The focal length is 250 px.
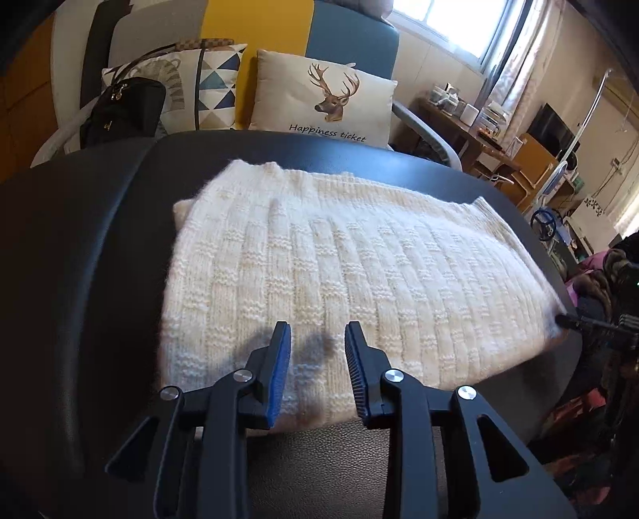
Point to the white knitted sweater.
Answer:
(340, 272)

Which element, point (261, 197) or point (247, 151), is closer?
point (261, 197)

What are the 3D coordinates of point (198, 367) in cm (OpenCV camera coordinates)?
(-6.4, 5.4, 11.4)

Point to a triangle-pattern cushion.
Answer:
[215,88]

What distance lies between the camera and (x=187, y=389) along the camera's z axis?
0.345ft

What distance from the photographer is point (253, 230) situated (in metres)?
0.182

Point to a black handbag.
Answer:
(119, 111)

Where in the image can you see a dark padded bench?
(100, 239)

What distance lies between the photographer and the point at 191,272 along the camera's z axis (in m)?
0.145

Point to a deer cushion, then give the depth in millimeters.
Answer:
[323,100], 651 millimeters

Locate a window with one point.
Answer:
[447,24]

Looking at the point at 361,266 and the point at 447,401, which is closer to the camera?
the point at 447,401

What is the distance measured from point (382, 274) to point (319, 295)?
5.3 cm

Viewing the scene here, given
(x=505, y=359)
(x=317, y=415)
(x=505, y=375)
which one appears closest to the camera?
(x=317, y=415)

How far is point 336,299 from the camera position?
15.7cm

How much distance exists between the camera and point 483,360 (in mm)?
151

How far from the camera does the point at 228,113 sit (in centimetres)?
63.1

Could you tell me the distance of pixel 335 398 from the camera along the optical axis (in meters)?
0.123

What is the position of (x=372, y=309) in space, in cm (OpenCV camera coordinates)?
(3.7, 2.8, 15.7)

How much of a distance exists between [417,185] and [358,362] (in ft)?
1.154

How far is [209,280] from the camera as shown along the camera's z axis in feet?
0.480

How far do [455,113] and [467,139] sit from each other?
243 mm

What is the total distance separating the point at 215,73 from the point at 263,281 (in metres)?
0.725
